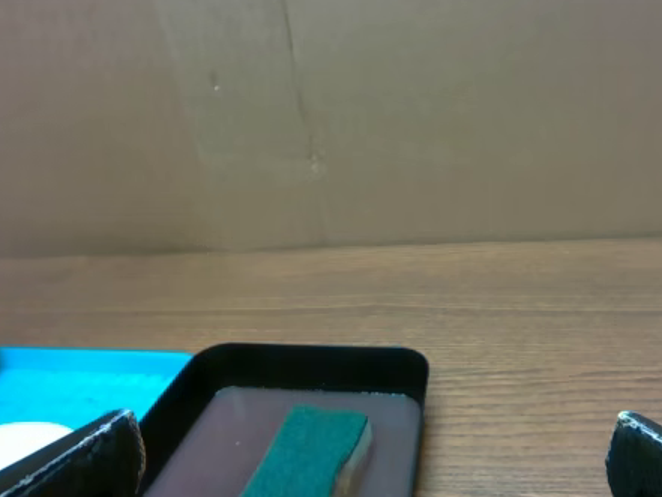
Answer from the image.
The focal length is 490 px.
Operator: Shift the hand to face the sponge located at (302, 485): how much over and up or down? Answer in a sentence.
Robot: Lining up the fingers on the sponge located at (302, 485) means moving them 4.0 centimeters left and 15.8 centimeters down.
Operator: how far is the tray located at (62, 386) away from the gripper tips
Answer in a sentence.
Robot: The gap from the gripper tips to the tray located at (62, 386) is around 44.0 centimeters.
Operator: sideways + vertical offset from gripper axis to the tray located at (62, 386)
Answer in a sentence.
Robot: The in-plane displacement from the gripper axis to the tray located at (62, 386) amounts to 27.7 centimeters left and 21.1 centimeters down.
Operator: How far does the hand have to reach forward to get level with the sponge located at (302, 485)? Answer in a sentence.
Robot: Looking down the gripper's axis, the fingertips are behind the sponge located at (302, 485) by 12.3 centimeters.
